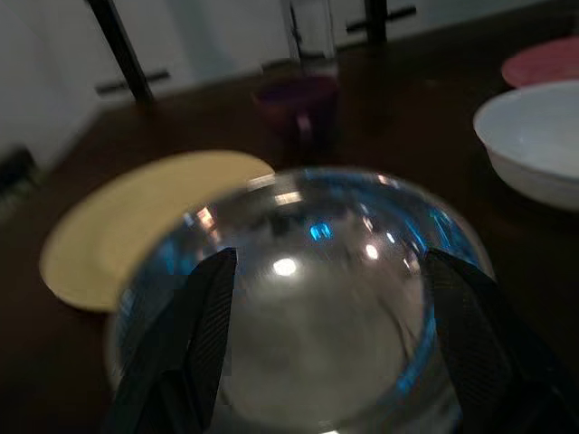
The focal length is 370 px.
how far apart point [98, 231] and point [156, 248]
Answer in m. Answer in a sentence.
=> My estimate is 0.182 m.
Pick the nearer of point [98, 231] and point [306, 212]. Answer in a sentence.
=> It looks like point [306, 212] is nearer.
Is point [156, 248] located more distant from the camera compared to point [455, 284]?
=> yes
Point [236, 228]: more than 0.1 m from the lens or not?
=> yes
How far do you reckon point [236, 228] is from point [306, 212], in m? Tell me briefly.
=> Just about 0.043 m.
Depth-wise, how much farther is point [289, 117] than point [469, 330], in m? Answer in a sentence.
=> That's about 0.268 m.
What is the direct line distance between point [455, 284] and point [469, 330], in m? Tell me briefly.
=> Best guess: 0.012 m.
